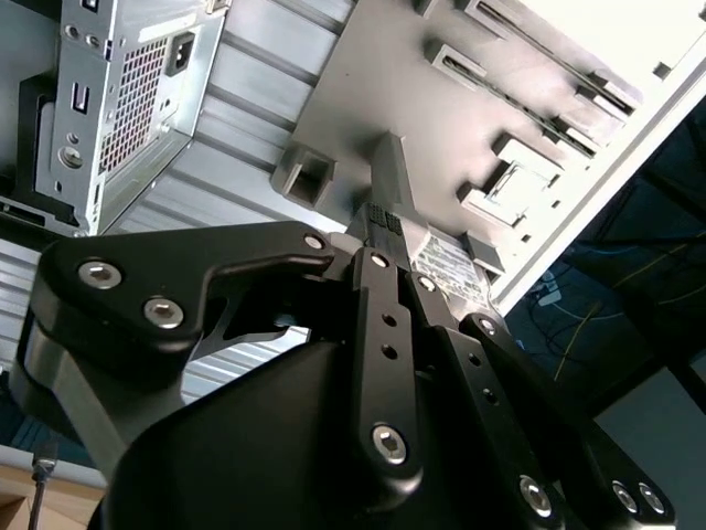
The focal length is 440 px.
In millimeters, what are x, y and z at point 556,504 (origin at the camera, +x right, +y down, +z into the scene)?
(32, 38, 68)

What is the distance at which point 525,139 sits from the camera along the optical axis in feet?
1.11

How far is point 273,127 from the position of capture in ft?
1.12

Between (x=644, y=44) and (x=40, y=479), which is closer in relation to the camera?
(x=644, y=44)

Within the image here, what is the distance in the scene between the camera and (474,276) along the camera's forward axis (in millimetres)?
344

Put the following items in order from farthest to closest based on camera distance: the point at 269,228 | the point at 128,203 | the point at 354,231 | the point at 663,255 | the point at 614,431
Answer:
the point at 614,431 → the point at 663,255 → the point at 128,203 → the point at 354,231 → the point at 269,228

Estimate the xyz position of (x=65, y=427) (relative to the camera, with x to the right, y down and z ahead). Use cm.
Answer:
(-5.4, 3.1, 8.1)

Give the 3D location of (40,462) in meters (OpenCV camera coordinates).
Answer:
(-0.552, 0.354, 0.766)

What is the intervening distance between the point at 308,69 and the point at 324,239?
23.9 centimetres

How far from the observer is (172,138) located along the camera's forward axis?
0.32 metres

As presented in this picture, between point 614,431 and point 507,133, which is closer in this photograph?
point 507,133

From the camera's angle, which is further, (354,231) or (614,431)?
(614,431)

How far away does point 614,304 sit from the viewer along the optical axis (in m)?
1.50

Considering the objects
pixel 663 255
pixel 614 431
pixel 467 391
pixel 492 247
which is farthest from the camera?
pixel 614 431

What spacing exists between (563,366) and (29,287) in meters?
1.73

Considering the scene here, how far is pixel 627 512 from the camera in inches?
2.98

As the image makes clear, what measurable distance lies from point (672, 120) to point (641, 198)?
1091mm

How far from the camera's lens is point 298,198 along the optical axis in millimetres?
328

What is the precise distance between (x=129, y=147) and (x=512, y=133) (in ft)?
0.89

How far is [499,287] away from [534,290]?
3.644 feet

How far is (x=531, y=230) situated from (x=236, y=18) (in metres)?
0.29

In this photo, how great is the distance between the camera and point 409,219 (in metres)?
0.23

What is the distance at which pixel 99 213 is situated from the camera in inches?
8.05
